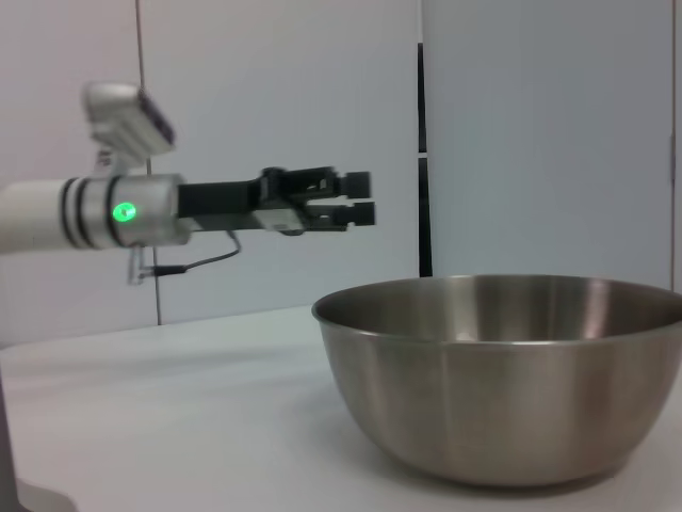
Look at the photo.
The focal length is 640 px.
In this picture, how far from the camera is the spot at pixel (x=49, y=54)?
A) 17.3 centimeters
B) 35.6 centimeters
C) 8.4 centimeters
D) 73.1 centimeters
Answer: D
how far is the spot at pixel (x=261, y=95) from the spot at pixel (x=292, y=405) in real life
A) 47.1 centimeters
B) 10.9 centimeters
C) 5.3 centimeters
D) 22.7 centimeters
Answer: A
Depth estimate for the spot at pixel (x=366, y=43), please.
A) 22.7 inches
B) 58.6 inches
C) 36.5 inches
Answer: C
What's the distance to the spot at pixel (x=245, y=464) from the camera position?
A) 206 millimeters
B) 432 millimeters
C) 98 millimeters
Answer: B
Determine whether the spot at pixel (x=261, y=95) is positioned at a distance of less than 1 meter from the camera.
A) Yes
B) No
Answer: A
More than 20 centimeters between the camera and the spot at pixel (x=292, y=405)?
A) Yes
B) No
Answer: A
